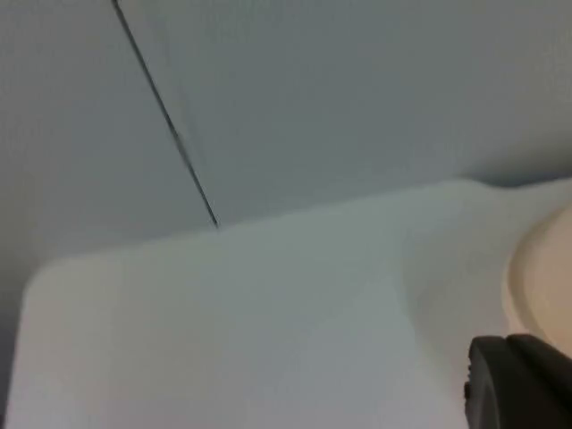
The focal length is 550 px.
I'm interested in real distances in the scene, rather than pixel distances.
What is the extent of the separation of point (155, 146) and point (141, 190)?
64 millimetres

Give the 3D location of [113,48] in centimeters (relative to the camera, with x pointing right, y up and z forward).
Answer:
(-13.0, 13.0, 40.9)

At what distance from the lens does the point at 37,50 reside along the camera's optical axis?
402 mm

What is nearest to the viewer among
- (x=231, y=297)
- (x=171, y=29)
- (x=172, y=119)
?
(x=171, y=29)

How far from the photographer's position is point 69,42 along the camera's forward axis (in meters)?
0.400

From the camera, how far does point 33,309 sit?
57.6 centimetres

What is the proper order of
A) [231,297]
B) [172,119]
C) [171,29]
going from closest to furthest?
[171,29]
[172,119]
[231,297]

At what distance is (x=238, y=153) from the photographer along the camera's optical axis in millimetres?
516

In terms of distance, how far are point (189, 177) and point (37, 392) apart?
0.812ft

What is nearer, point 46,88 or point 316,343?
point 46,88

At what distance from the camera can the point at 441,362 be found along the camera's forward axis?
1.553 feet

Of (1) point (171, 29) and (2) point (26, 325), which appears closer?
(1) point (171, 29)

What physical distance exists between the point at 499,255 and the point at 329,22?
272 millimetres

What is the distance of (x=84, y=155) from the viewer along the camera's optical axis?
491 millimetres

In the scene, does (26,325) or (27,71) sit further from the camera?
(26,325)

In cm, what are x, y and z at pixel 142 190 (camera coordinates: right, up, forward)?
(-14.4, 3.3, 53.9)

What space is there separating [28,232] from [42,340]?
110mm

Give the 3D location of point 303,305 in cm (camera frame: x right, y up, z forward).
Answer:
(1.3, -7.8, 52.7)

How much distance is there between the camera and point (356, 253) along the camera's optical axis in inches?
21.71

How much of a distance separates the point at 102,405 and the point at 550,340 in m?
0.379

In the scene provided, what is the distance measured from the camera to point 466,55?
46.4 cm

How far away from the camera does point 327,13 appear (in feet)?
1.352

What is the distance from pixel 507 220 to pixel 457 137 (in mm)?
96
